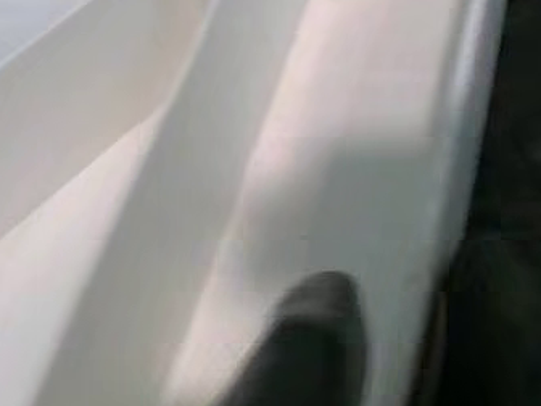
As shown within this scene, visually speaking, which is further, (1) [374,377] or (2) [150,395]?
(2) [150,395]

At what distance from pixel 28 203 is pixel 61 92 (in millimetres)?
29

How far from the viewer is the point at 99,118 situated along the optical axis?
0.167 m

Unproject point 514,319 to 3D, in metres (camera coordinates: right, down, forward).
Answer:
(0.028, 0.013, 0.072)

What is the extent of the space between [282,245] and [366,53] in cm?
5.3

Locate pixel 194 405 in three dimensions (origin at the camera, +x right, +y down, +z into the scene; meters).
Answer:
(-0.014, 0.037, 0.122)

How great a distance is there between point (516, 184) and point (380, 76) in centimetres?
4.5

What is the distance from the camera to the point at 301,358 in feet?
0.240

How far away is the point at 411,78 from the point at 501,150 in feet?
0.097

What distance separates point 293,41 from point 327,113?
2.6cm

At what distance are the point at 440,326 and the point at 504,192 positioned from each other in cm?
4.1

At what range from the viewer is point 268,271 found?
0.133 m

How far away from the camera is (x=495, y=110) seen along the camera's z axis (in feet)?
0.434

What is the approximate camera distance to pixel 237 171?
0.487 feet

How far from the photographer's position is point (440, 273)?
93 mm

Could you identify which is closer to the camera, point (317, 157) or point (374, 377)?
point (374, 377)

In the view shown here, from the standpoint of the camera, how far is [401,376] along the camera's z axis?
0.085 metres

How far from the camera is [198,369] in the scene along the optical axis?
0.127m

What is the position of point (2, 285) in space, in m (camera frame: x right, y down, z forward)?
(-0.063, 0.020, 0.164)

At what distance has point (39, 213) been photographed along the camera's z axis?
17.0 cm
